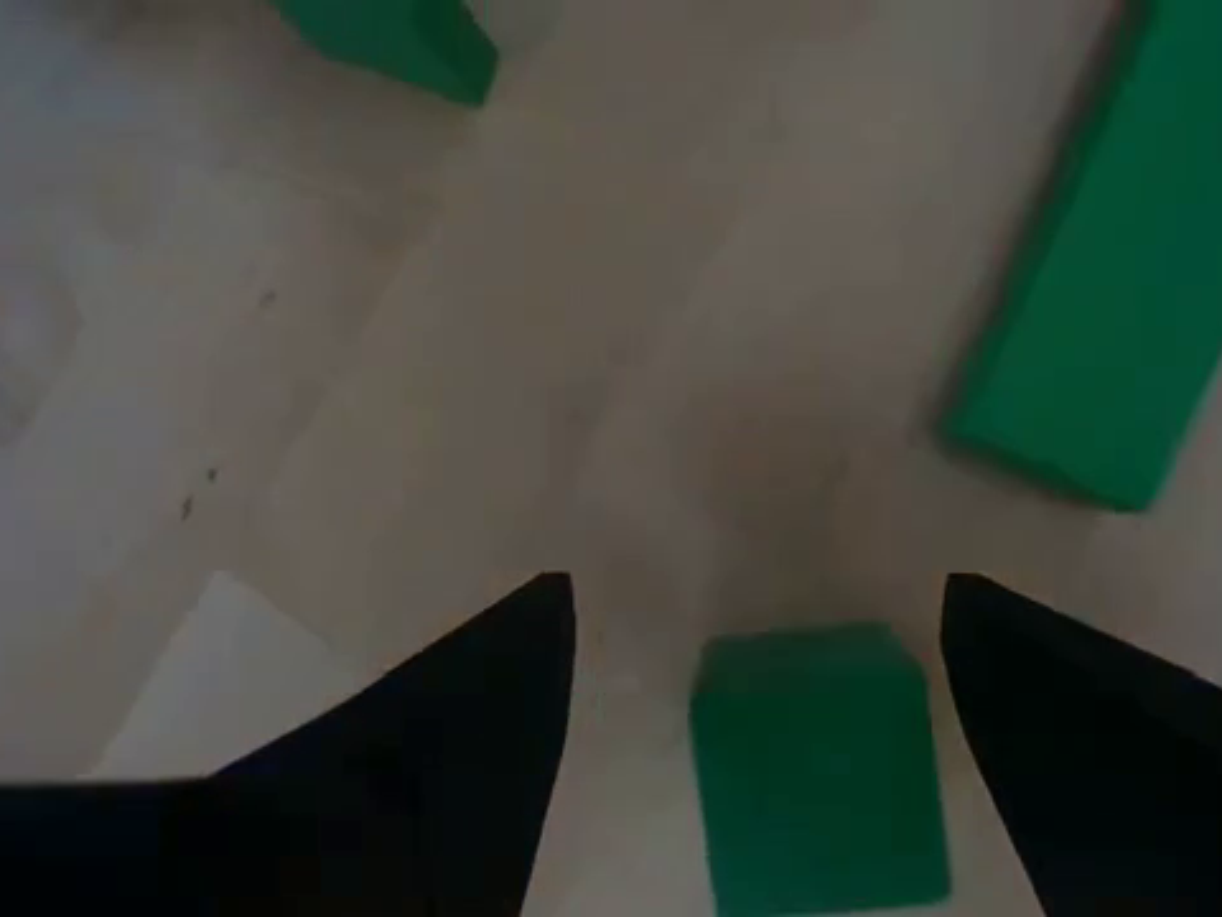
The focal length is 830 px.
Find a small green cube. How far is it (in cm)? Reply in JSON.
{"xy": [813, 762], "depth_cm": 9.9}
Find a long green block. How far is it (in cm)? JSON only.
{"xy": [1159, 255], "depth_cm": 11.2}
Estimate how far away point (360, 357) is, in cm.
13.5
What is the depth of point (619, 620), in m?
0.132
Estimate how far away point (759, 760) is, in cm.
10.0
